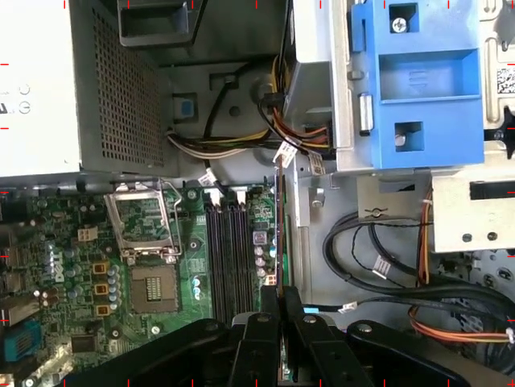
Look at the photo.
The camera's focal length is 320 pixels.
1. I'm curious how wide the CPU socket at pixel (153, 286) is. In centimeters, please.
Approx. 4.0 cm.
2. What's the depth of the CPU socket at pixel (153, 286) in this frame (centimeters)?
Approx. 27.7 cm.
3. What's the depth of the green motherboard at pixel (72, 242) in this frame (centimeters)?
Approx. 27.1 cm.
